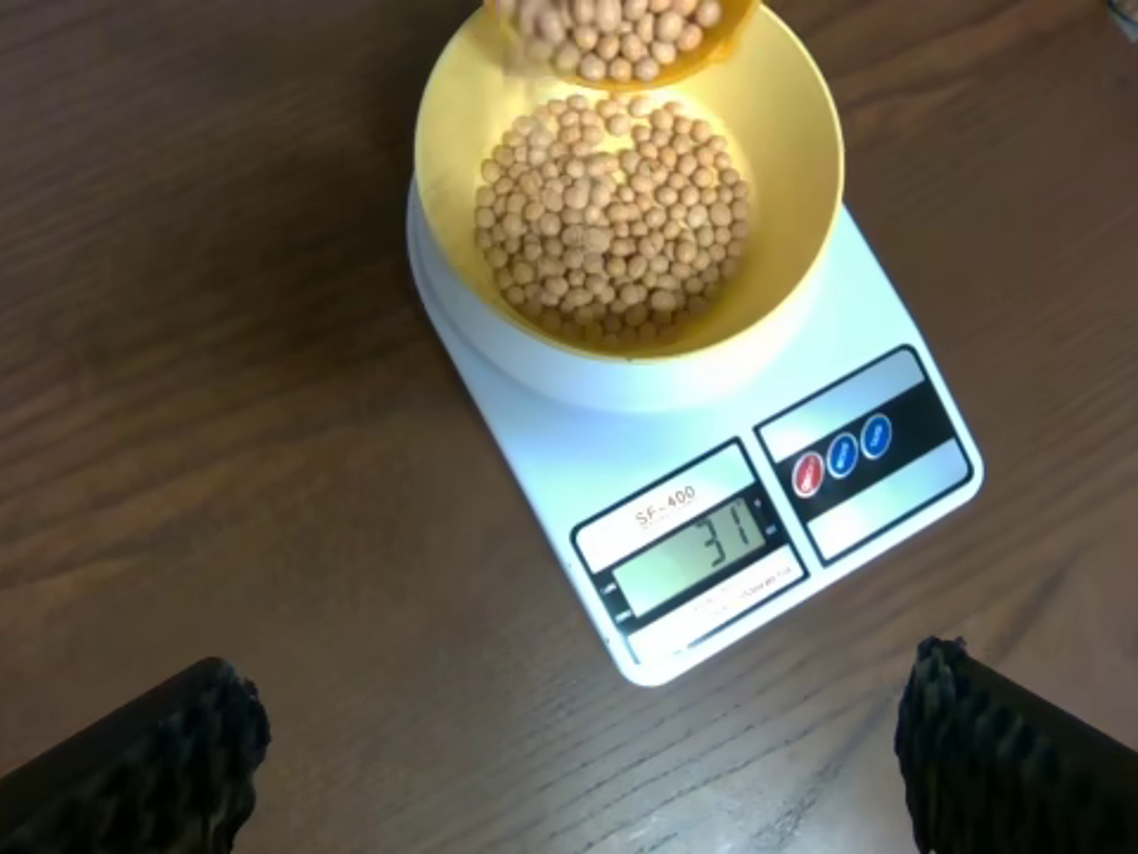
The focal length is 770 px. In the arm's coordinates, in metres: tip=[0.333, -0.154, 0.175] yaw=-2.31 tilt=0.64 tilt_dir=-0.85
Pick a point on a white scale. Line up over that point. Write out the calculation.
White scale: at (721, 501)
Going straight down, the gripper lands at: (534, 615)
Gap right in the picture: about 0.063 m
Gap up in the picture: about 0.040 m
Picture right, in the arm's axes = (cos(yaw), sin(yaw)) = (cos(-2.31), sin(-2.31)) = (-0.674, -0.739)
Picture up, in the arm's axes = (-sin(yaw), cos(yaw)) = (0.739, -0.674)
Move = gap right * picture right + gap up * picture up = 0.063 * (-0.674, -0.739) + 0.040 * (0.739, -0.674) = (-0.013, -0.074) m
Target = tip + move = (0.333, -0.154) + (-0.013, -0.074) = (0.320, -0.228) m
Length of the move = sqrt((-0.013)^2 + (-0.074)^2) = 0.075 m
Lined up before moving (within 0.02 m)? 0.075 >= 0.02, so no
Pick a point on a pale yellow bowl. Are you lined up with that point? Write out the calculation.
Pale yellow bowl: at (762, 98)
Going straight down, the gripper lands at: (534, 615)
Gap right in the picture: about 0.064 m
Gap up in the picture: about 0.160 m
Picture right, in the arm's axes = (cos(yaw), sin(yaw)) = (cos(-2.31), sin(-2.31)) = (-0.674, -0.739)
Picture up, in the arm's axes = (-sin(yaw), cos(yaw)) = (0.739, -0.674)
Move = gap right * picture right + gap up * picture up = 0.064 * (-0.674, -0.739) + 0.160 * (0.739, -0.674) = (0.075, -0.155) m
Target = tip + move = (0.333, -0.154) + (0.075, -0.155) = (0.408, -0.309) m
Length of the move = sqrt(0.075^2 + (-0.155)^2) = 0.172 m
Lined up (within 0.02 m)? 0.172 >= 0.02, so no
